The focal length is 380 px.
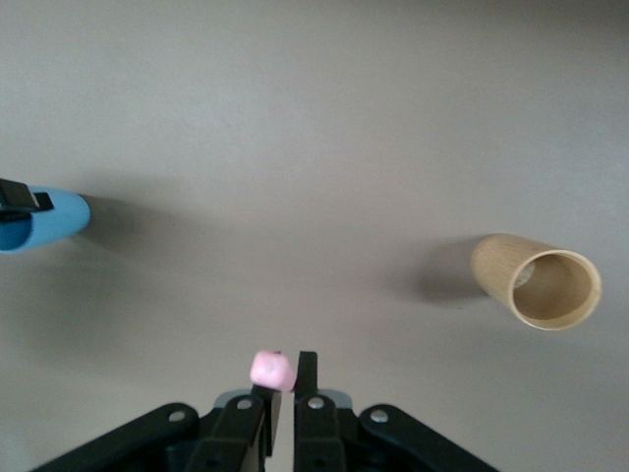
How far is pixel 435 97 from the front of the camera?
1.510ft

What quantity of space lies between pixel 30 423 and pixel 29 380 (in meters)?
0.07

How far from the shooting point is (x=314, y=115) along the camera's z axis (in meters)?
0.48

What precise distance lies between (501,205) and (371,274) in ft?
0.60

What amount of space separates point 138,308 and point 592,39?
2.186 feet

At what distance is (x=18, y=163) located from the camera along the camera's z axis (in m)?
0.52

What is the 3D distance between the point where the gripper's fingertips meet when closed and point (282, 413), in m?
0.42

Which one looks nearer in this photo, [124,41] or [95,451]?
[95,451]

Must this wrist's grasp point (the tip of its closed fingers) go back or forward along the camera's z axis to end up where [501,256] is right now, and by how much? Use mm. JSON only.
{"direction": "forward", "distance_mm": 236}

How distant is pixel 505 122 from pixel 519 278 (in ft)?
0.62

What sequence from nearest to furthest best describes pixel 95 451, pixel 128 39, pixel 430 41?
pixel 95 451 < pixel 430 41 < pixel 128 39

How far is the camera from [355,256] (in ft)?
1.63

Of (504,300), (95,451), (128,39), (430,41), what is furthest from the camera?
(128,39)

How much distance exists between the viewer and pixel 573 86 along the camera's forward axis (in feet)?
1.46

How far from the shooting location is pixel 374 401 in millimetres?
522

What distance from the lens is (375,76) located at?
46.3 centimetres

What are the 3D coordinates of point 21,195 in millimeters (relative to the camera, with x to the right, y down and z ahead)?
(-301, -43, 383)

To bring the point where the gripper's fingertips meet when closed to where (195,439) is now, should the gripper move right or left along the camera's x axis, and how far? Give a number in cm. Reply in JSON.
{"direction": "left", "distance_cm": 2.4}

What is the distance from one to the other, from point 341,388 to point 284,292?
0.512 feet

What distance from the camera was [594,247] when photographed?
46.6cm

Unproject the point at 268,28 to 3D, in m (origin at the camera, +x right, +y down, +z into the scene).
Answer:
(-0.060, -0.259, 0.467)

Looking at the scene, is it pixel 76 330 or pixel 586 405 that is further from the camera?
pixel 76 330

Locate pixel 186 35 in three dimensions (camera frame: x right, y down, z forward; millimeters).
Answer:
(-166, -256, 478)

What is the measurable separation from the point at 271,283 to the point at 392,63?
1.042ft

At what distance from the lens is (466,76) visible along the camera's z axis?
45.3cm

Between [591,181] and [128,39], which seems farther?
[128,39]

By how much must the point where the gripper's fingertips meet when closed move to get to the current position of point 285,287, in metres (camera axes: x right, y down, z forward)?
(-0.032, 0.007, 0.348)
